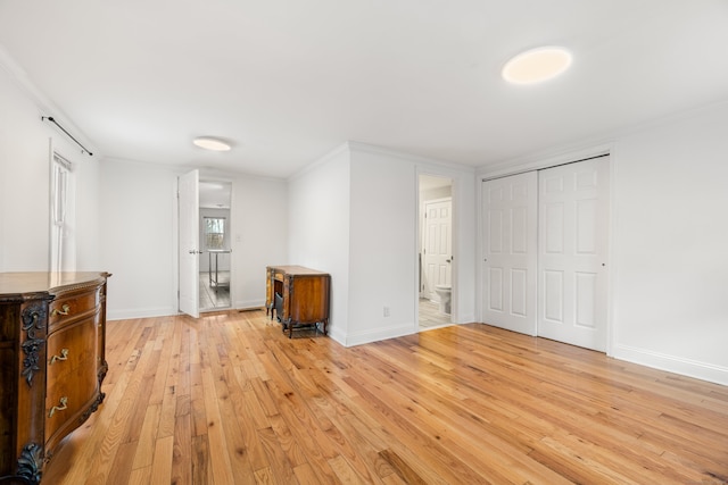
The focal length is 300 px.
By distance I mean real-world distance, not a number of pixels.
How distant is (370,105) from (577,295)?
309 cm

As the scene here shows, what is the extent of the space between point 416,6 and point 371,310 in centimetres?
285

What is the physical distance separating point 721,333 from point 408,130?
313cm

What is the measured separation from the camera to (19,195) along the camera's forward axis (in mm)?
2174

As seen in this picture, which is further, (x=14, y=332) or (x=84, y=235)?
(x=84, y=235)

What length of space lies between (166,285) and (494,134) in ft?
16.1

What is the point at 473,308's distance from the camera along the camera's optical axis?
4508mm

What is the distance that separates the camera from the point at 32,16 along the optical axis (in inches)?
60.7

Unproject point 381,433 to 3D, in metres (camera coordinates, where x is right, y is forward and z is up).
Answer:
(0.10, 1.80, -1.14)

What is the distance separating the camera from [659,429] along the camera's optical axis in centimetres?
185

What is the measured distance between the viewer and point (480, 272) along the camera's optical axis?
446 centimetres

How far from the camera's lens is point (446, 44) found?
1727mm

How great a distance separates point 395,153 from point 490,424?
289 cm

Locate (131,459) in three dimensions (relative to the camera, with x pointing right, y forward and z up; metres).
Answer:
(-1.19, 1.55, -1.11)

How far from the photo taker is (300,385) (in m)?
2.39

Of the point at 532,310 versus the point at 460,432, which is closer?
the point at 460,432

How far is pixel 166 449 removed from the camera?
163 centimetres

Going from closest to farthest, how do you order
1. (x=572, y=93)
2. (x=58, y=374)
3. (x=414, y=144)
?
(x=58, y=374), (x=572, y=93), (x=414, y=144)

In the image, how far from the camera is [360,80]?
6.91 ft

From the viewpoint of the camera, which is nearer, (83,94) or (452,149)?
(83,94)

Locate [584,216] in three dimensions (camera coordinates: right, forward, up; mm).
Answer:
(2462, 3381, 293)

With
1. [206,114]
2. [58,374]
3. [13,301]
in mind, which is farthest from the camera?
[206,114]

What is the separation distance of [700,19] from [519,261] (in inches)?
112
